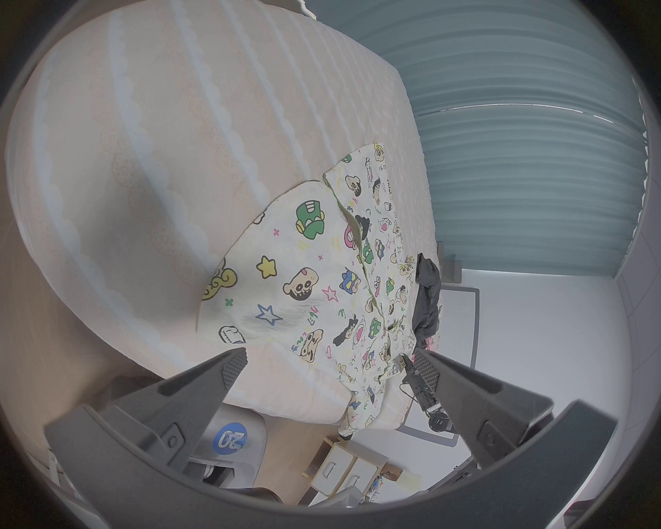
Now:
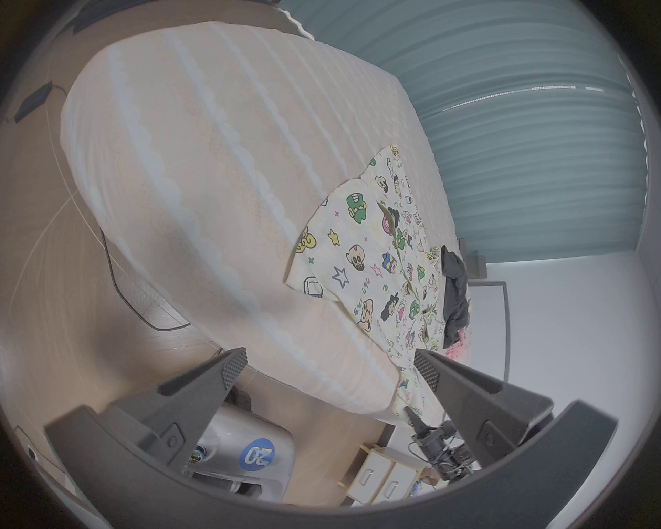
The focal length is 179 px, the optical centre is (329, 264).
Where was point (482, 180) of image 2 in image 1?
[470, 187]
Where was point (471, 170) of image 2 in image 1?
[460, 176]
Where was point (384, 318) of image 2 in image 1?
[338, 343]
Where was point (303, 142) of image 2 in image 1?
[251, 140]
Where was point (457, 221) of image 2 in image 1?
[438, 224]
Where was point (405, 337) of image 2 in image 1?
[362, 357]
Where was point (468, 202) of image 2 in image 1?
[452, 207]
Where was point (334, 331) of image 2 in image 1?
[277, 370]
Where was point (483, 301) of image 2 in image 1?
[454, 306]
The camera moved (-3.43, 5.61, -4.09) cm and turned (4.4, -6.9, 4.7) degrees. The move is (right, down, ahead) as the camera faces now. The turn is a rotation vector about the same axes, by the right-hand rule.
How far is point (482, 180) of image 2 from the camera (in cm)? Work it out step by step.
Match in image 1: (470, 187)
Lens distortion: too large to triangulate
Estimated depth ~ 113.5 cm
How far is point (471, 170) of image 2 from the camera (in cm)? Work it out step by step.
Match in image 1: (460, 176)
Lens distortion: too large to triangulate
Estimated depth ~ 113.6 cm
